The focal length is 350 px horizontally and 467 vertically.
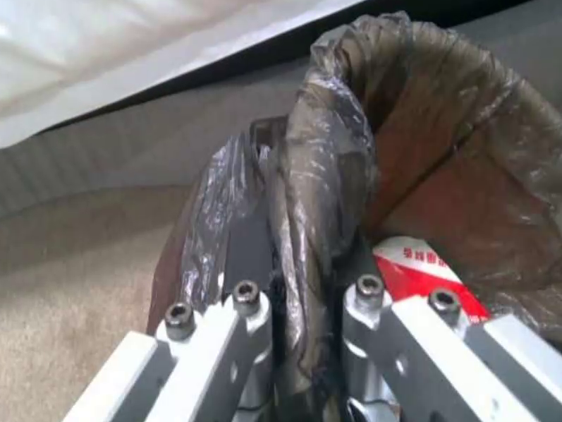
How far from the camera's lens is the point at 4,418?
507mm

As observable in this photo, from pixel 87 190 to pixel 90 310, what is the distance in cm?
20.6

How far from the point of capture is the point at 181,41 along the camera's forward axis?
369 mm

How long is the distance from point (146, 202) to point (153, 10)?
1.276 ft

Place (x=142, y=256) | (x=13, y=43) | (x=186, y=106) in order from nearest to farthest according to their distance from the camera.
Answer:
(x=13, y=43) → (x=186, y=106) → (x=142, y=256)

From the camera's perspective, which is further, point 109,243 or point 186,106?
point 109,243

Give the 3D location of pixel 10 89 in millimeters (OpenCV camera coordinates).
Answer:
(-291, -98, 349)

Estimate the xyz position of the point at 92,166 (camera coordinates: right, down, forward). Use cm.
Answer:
(-36.2, -6.3, 64.0)

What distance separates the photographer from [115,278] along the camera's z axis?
0.606m

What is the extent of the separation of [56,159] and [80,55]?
1.136ft

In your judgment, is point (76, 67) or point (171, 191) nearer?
point (76, 67)

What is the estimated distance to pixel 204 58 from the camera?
1.245 feet

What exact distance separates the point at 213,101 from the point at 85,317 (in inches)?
13.96

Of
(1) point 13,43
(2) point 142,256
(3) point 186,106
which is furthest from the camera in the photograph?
(2) point 142,256

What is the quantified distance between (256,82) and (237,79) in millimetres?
28

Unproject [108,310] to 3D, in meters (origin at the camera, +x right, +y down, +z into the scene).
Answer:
(-0.297, 0.129, 0.580)

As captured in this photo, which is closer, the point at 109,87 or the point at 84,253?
the point at 109,87

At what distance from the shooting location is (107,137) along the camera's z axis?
0.590 metres

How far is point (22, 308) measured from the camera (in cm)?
58.8

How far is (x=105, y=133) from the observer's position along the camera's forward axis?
58.4 centimetres

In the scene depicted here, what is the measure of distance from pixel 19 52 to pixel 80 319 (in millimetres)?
367

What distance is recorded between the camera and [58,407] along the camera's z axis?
51.6 centimetres

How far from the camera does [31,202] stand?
2.241ft
